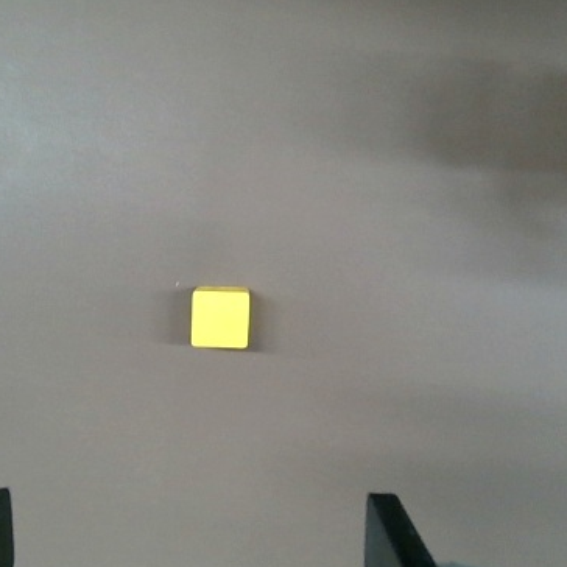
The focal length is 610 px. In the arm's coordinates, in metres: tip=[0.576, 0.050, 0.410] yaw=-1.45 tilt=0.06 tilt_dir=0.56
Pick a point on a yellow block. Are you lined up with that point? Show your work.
Yellow block: at (221, 309)
Spot straight below the gripper: (229, 332)
Offset right in the image: about -0.007 m
Offset up in the image: about 0.021 m
Image right, in the arm's axes = (cos(yaw), sin(yaw)) = (cos(-1.45), sin(-1.45)) = (0.121, -0.993)
Image up, in the arm's axes = (-sin(yaw), cos(yaw)) = (0.993, 0.121)
Move = offset right * image right + offset up * image up = -0.007 * (0.121, -0.993) + 0.021 * (0.993, 0.121) = (0.020, 0.009) m
Target = tip + move = (0.576, 0.050) + (0.020, 0.009) = (0.596, 0.059) m
Distance to move = sqrt(0.020^2 + 0.009^2) = 0.022 m
Lined up (within 0.02 m)? 0.022 >= 0.02, so no
